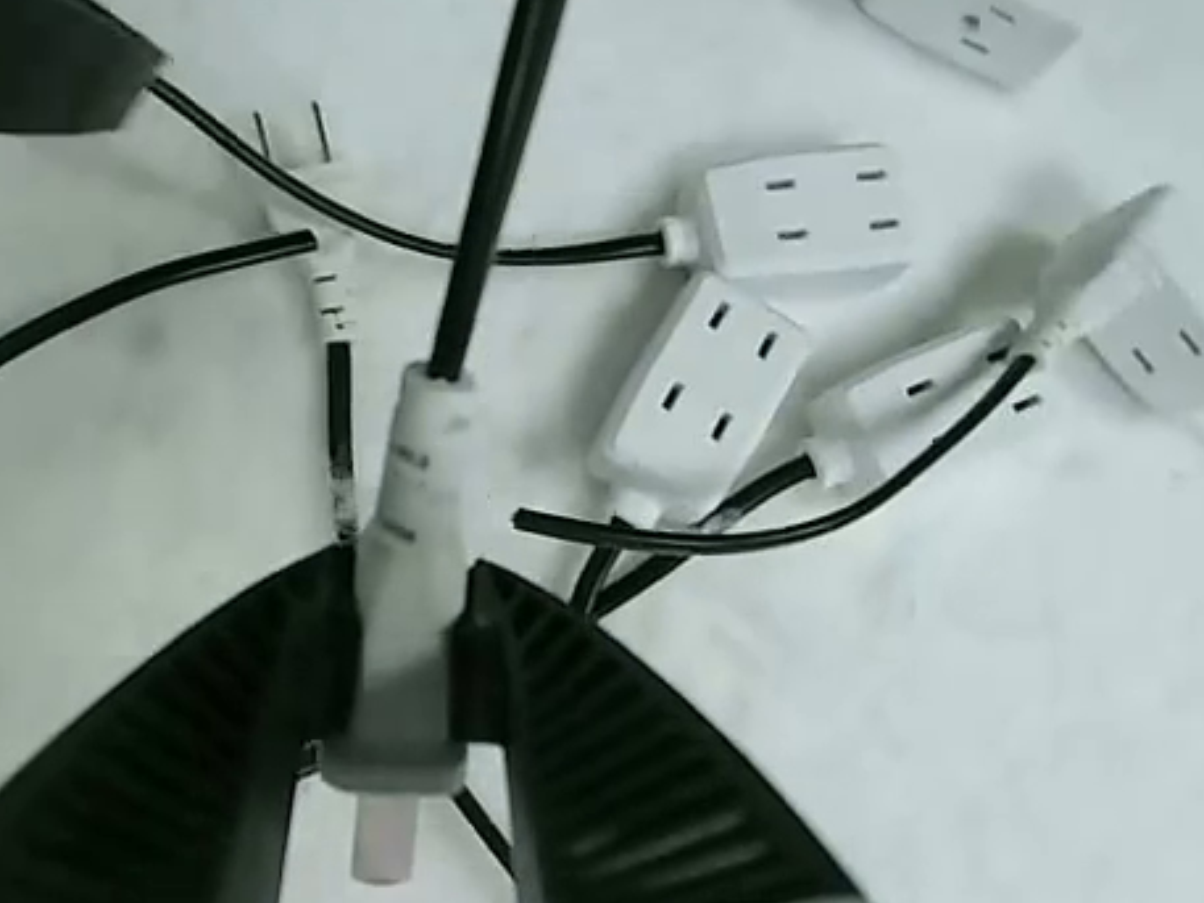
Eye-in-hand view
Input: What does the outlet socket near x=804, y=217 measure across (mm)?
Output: 30 millimeters
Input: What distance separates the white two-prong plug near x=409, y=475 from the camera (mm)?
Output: 121 millimeters
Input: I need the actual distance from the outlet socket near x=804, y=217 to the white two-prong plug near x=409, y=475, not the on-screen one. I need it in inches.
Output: 7.0 inches
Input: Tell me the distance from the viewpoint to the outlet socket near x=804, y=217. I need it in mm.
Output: 269 millimeters
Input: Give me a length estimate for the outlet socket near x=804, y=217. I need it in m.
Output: 0.051 meters
